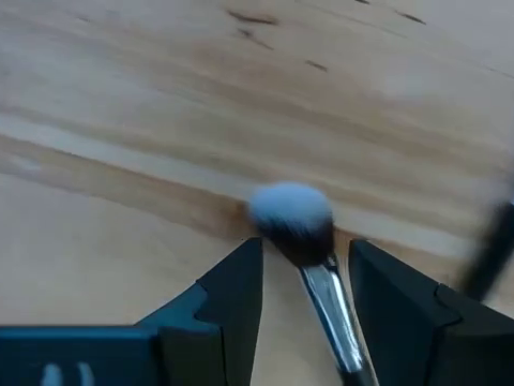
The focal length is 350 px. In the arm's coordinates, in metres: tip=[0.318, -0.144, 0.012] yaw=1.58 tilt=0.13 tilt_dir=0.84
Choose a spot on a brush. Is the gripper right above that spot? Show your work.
Brush: at (303, 241)
Where the gripper would land: (311, 257)
Gap right in the image ≈ -0.004 m
Gap up in the image ≈ 0.010 m
Image right, in the arm's axes = (cos(yaw), sin(yaw)) = (cos(1.58), sin(1.58)) = (-0.009, 1.000)
Image up, in the arm's axes = (-sin(yaw), cos(yaw)) = (-1.000, -0.009)
Move = gap right × image right + gap up × image up = -0.004 × (-0.009, 1.000) + 0.010 × (-1.000, -0.009) = (-0.010, -0.004) m
New position = tip + move = (0.318, -0.144) + (-0.010, -0.004) = (0.308, -0.148) m
Distance to move = √((-0.010)² + (-0.004)²) = 0.011 m
Lined up (within 0.02 m)? 0.011 < 0.02, so yes
